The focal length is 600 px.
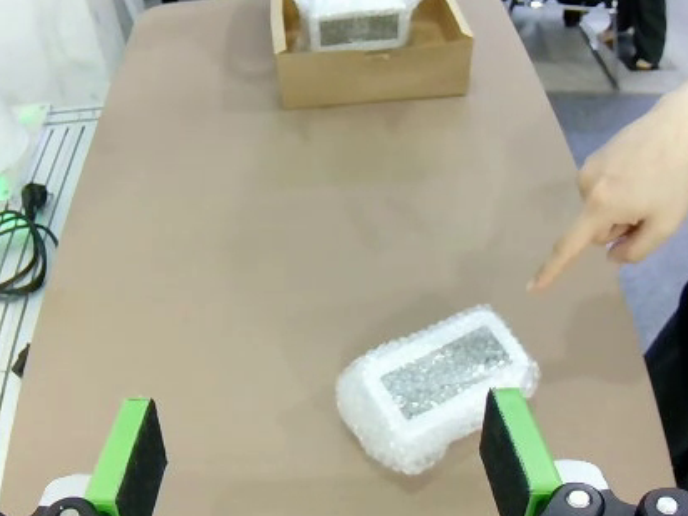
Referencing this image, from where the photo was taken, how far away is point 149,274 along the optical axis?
0.601m

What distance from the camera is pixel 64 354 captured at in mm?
546

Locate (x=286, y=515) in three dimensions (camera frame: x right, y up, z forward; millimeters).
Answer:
(-44, -206, 457)

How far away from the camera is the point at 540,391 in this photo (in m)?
0.517

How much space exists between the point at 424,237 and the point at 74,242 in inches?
15.01

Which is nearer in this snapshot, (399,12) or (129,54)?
(399,12)

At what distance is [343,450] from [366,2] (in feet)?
1.878

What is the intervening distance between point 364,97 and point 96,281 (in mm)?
394

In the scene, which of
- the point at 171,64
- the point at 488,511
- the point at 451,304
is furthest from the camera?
the point at 171,64

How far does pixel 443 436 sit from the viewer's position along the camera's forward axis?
0.435m

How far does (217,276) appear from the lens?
0.599 metres

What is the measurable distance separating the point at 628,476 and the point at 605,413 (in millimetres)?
63

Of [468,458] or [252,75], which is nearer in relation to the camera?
[468,458]

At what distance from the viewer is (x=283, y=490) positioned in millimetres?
470

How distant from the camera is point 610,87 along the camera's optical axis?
218.6 cm

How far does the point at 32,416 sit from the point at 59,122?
2.086ft

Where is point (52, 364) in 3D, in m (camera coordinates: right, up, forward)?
(-0.281, -0.106, 0.539)

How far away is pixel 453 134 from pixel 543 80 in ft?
5.624

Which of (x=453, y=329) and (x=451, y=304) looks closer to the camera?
(x=453, y=329)

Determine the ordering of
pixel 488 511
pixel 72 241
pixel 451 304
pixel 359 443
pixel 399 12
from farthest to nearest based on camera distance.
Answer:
1. pixel 399 12
2. pixel 72 241
3. pixel 451 304
4. pixel 359 443
5. pixel 488 511

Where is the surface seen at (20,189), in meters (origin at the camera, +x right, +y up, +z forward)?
(-0.505, 0.105, 0.859)

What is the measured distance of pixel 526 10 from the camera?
252.3 cm

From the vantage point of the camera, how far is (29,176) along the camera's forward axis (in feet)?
2.898
